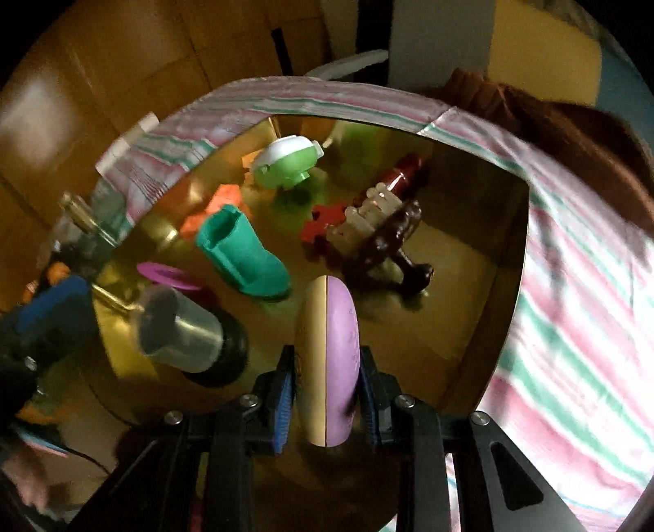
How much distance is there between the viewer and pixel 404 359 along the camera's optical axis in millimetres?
144

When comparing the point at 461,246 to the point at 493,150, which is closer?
the point at 461,246

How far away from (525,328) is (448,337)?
63 mm

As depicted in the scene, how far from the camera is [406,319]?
15.5 centimetres

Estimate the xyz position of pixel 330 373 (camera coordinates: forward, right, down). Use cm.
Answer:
(8.1, 0.2, 2.9)

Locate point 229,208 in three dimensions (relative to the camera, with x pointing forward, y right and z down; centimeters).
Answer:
(13.8, -5.8, -4.6)

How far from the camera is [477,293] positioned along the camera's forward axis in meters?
0.15

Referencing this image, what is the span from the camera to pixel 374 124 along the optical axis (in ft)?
0.62

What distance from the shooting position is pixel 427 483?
39 millimetres

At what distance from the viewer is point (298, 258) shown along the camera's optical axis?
0.19m

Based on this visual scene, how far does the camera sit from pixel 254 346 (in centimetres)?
16.3

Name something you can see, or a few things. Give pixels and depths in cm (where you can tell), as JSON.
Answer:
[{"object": "striped bedspread", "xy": [581, 295]}, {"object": "gold tray", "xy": [462, 327], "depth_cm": 14.5}, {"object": "yellow-and-purple disc", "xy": [327, 364], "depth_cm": 8.1}]

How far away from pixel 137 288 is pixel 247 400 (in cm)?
20.8

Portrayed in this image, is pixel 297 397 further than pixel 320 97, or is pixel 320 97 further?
pixel 320 97

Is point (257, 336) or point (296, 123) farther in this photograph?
point (296, 123)

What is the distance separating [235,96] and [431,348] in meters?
0.65

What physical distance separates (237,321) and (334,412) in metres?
0.11

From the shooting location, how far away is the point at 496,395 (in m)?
0.12
